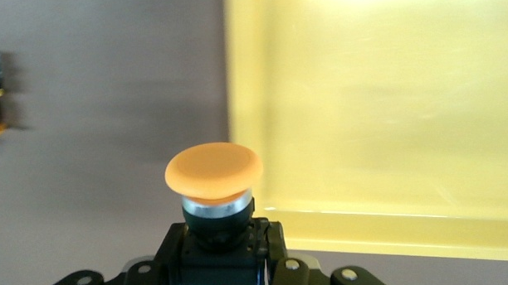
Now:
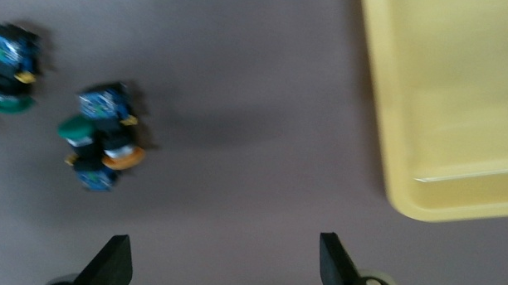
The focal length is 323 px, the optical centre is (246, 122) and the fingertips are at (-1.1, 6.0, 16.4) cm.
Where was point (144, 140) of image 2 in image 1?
[11, 117]
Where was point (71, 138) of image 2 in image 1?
out of view
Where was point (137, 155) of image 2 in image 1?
out of view
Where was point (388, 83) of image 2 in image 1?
[244, 113]
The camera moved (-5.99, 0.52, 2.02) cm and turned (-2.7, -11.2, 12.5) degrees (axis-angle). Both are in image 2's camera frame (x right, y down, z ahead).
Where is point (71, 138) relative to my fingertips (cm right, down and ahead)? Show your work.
Same point in image 1: out of view, so can't triangulate
Depth by eye: about 30.5 cm
Right of the camera: about -16.7 cm
Down from the camera: about 1.6 cm
Offset = (right, down, depth) - fingertips = (-16.7, 1.6, 30.5) - (-1.1, 6.0, 16.4) = (-15.6, -4.4, 14.1) cm
Is that point where the fingertips would close? no
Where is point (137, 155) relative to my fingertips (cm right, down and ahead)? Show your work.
Same point in image 1: out of view, so can't triangulate
Depth by eye: about 31.8 cm
Right of the camera = (x - centre x) * depth / focal length = (137 - 246) * 31.8 / 323 = -10.7 cm
Down from the camera = (y - centre y) * depth / focal length = (155 - 122) * 31.8 / 323 = 3.2 cm
Offset = (right, down, depth) - fingertips = (-10.7, 3.2, 31.8) - (-1.1, 6.0, 16.4) = (-9.6, -2.8, 15.4) cm
Is that point where the fingertips would close? no
